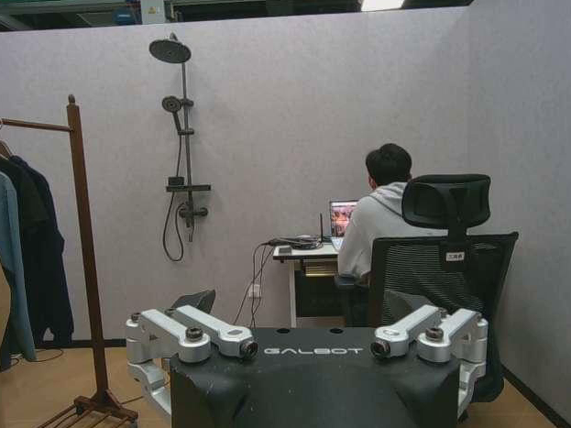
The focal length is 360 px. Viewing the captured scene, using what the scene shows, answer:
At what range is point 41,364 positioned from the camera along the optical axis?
2374 millimetres

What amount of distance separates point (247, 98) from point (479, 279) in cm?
179.1

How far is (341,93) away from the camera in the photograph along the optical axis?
234.8 centimetres

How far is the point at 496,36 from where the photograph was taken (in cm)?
197.9

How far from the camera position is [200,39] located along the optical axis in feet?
7.69

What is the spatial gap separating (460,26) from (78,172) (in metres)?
2.40

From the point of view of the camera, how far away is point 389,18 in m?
2.27

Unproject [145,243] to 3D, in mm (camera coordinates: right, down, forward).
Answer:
(-976, 205, 2484)

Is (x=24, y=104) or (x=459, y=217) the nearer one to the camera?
(x=459, y=217)

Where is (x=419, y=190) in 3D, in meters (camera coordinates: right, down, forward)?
(0.396, -0.071, 1.056)

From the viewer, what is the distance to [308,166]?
2400 millimetres

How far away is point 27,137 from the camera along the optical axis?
2442mm

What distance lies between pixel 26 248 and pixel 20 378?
1.56m

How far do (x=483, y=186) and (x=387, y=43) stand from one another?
1653 millimetres

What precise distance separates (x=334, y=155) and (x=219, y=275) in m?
1.14

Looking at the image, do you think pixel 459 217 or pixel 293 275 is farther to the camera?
pixel 293 275

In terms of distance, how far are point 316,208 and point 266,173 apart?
41.3 cm

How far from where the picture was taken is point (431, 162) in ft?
7.78

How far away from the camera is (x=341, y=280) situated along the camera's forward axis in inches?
59.01

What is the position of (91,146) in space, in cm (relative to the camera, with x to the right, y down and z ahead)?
(-133.1, -46.5, 243.0)

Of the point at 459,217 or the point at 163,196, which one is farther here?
the point at 163,196
